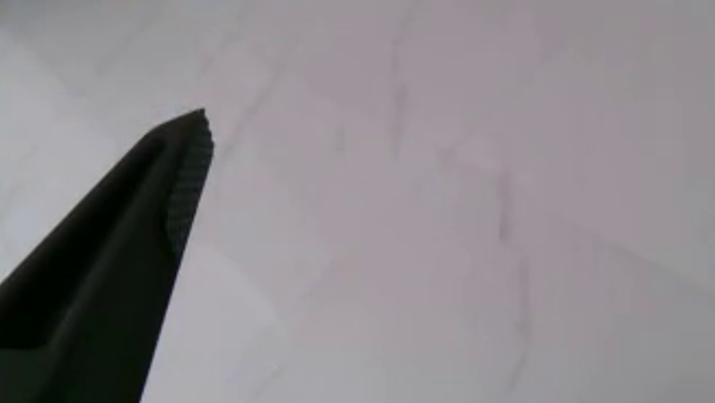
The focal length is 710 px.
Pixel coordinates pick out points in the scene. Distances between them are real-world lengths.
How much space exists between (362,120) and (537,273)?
1.933ft

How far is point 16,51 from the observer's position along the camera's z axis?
256.1cm

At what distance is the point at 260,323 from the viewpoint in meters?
1.365

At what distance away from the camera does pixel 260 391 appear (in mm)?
1272

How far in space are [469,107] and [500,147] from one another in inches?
5.61

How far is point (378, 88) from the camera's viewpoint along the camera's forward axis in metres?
1.661

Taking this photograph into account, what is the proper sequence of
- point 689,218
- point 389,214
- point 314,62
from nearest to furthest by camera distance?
point 689,218 → point 389,214 → point 314,62

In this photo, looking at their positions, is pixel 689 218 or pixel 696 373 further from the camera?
pixel 689 218

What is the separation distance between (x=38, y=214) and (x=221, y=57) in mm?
619

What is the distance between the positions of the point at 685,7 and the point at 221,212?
3.594 ft

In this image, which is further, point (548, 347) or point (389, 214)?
point (389, 214)

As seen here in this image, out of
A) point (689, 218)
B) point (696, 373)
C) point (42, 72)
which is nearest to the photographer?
point (696, 373)

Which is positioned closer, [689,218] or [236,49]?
[689,218]

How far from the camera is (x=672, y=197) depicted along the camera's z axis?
118.1cm

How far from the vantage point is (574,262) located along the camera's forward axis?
3.878 ft

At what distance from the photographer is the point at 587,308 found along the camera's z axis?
1124 millimetres

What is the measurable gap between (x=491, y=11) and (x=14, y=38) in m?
1.836

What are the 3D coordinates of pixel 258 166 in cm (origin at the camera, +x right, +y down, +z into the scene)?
(-22.0, -8.1, 164.7)

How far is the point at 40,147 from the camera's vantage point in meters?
2.086

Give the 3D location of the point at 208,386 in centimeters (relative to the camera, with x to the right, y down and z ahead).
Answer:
(-26.0, 32.8, 131.8)

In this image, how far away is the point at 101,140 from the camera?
6.472 feet

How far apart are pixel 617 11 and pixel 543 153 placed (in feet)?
1.383

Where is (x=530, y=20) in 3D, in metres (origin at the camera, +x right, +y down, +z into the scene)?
(0.405, -0.420, 1.599)
